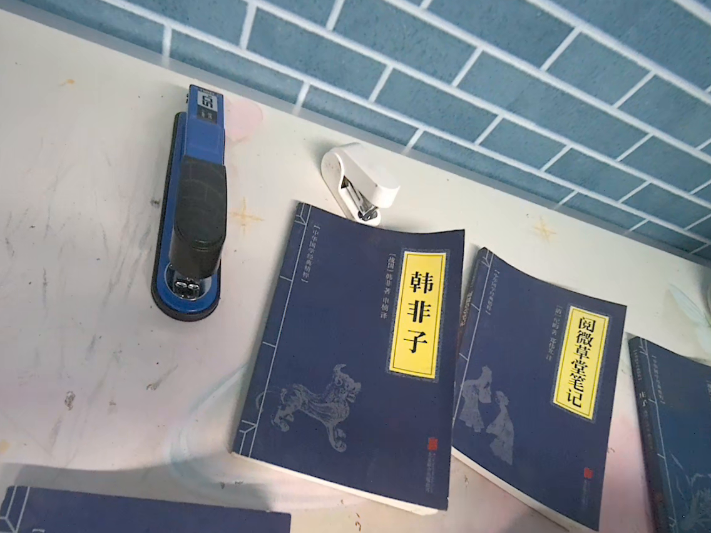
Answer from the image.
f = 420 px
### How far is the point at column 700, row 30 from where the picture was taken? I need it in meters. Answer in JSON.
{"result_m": 0.394}

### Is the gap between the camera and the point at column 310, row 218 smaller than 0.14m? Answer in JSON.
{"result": false}

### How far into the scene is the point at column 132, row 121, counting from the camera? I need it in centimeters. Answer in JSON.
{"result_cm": 29.9}

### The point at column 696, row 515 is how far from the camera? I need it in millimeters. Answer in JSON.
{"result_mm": 354}

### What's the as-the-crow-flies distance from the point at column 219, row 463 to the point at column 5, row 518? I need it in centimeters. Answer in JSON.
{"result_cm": 9.8}

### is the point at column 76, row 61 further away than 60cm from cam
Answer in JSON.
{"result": false}

